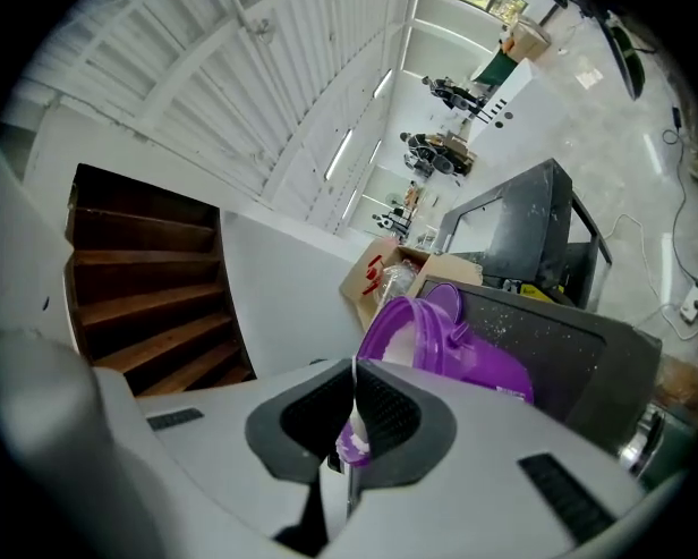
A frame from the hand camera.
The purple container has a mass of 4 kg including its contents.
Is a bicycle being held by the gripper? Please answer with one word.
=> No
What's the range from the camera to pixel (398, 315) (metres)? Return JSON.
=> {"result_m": 0.20}
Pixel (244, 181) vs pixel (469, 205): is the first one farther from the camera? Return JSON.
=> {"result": true}
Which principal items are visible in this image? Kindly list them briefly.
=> Gripper, purple container, cardboard box, brown wooden slats, ceiling lights, cables
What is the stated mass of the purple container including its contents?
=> 4 kg
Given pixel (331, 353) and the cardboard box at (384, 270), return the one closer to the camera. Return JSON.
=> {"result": "cardboard box at (384, 270)"}
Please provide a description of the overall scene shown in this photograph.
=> The photograph presents a wide, distorted view of a bright indoor space with a white ribbed ceiling, strip lights and a pale, glossy floor. In the foreground, a dark gripper holds a thin white handle near a purple container with white contents, with an open cardboard box and dark furniture or equipment beyond it. A recess with dark brown wooden slats or steps is on the left, and further equipment stands in the background.
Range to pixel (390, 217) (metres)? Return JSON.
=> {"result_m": 5.48}
